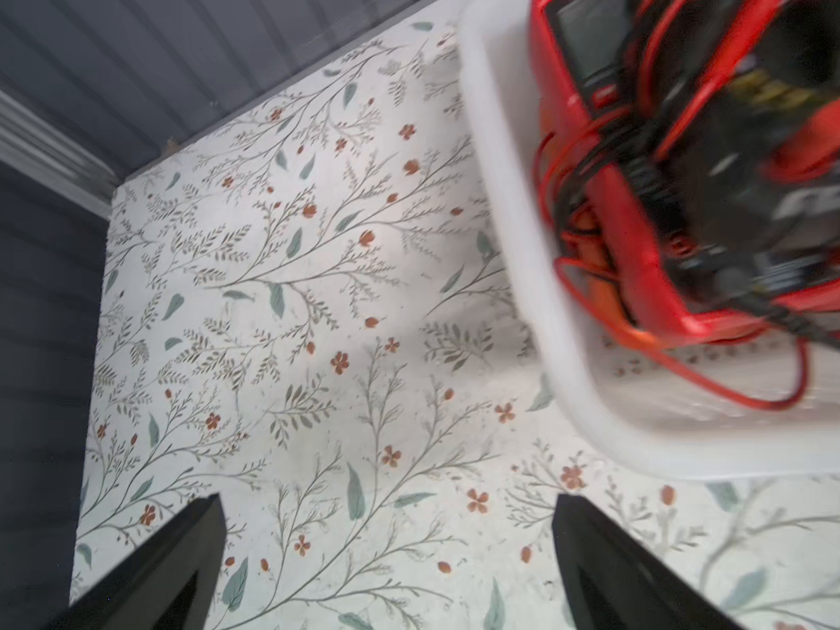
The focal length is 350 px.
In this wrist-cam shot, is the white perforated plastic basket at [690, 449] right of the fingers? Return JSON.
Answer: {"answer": true}
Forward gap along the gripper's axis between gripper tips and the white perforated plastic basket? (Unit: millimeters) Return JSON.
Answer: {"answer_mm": 21}
